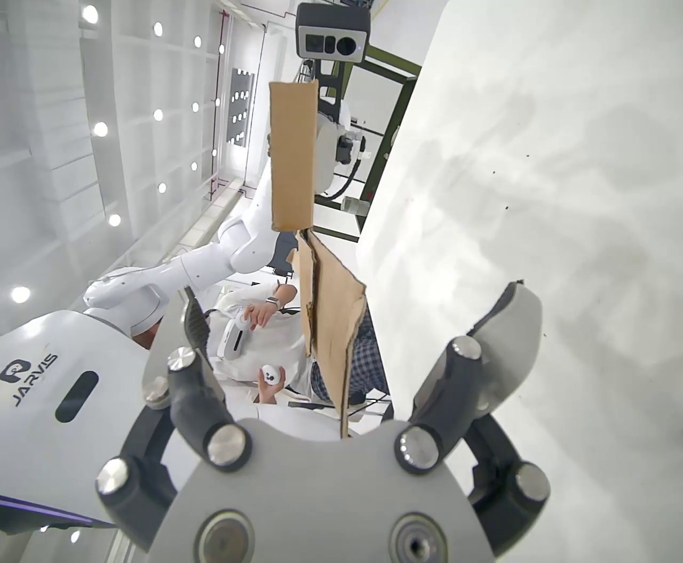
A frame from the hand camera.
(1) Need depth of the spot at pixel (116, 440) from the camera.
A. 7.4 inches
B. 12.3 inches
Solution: B
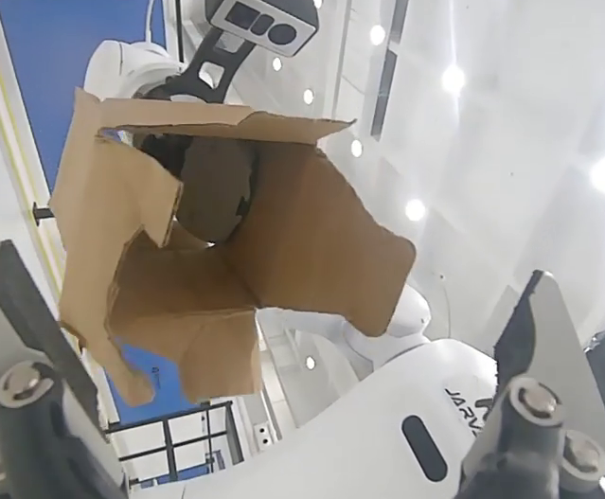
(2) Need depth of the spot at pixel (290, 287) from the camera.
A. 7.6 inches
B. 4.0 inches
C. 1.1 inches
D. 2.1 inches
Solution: A
